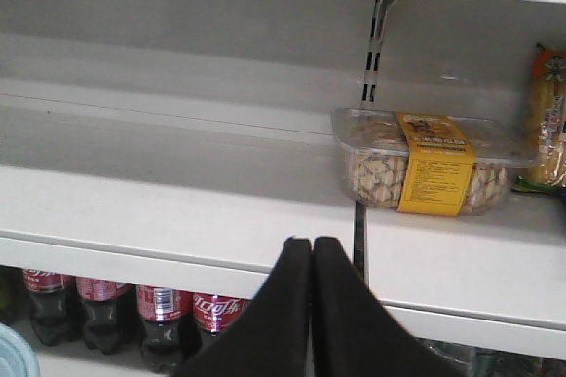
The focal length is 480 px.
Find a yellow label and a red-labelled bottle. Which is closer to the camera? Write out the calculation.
Yellow label: at (435, 184), depth ≈ 55.4 cm
Red-labelled bottle: at (169, 342), depth ≈ 67.8 cm
Compare the depths: 55.4 < 67.8
Answer: yellow label
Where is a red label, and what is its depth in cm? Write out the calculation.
Location: (161, 304)
Edge pixels: (137, 303), (191, 303)
Span in pixels = 191 − 137 = 54 px
Physical span ≈ 7.1 cm
Distance from the camera = focal length × physical span / span in pixels = 480 × 7.1 / 54 = 63.1 cm
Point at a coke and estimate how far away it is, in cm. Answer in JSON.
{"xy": [55, 306], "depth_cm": 69.2}
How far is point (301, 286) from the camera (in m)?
0.091
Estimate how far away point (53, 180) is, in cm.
59.8
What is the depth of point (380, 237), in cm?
53.3
